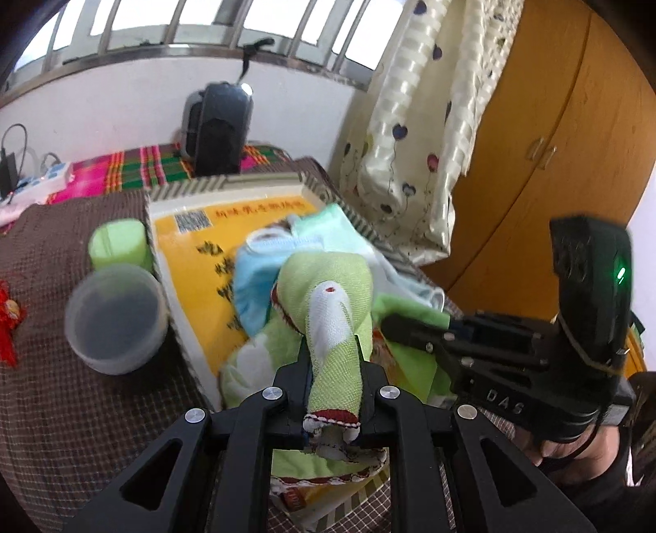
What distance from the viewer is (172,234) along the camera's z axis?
22.5 cm

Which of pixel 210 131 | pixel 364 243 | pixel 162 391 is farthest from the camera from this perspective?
pixel 210 131

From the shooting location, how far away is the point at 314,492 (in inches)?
4.68

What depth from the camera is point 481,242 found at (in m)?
0.819

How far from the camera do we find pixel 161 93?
1.017 ft

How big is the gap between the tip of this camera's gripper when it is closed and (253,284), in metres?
0.081

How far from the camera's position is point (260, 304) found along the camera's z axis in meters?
0.178

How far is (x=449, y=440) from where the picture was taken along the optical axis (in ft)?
0.201

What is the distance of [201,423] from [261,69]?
23.92 inches

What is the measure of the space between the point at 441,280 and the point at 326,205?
2.744ft

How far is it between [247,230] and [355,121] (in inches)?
21.16

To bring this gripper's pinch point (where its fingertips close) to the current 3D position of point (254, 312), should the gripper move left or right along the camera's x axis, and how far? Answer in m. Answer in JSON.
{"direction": "left", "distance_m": 0.052}

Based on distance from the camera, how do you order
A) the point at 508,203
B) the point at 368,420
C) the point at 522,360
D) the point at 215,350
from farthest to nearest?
the point at 508,203 → the point at 215,350 → the point at 522,360 → the point at 368,420

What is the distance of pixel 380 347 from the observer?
0.164m

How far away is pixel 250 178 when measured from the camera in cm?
29.7

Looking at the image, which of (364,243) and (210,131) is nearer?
(364,243)

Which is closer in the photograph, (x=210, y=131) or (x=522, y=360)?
(x=522, y=360)

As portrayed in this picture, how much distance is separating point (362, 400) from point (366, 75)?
0.795 meters

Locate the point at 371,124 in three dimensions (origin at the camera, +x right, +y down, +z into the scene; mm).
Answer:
(110, -383, 540)

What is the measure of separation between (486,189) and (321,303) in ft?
3.063

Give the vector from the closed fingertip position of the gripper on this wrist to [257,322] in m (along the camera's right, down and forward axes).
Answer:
(-0.049, -0.004, 0.041)

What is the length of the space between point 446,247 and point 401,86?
0.409 m

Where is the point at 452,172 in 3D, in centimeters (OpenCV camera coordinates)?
(26.3, -22.1, 44.8)

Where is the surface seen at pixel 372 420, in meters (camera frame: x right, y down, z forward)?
(0.014, 0.044, 0.069)

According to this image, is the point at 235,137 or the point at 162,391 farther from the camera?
the point at 235,137

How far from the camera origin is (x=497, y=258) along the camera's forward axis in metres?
0.787

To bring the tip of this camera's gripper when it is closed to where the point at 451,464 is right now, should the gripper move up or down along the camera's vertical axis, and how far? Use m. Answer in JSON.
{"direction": "down", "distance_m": 0.021}
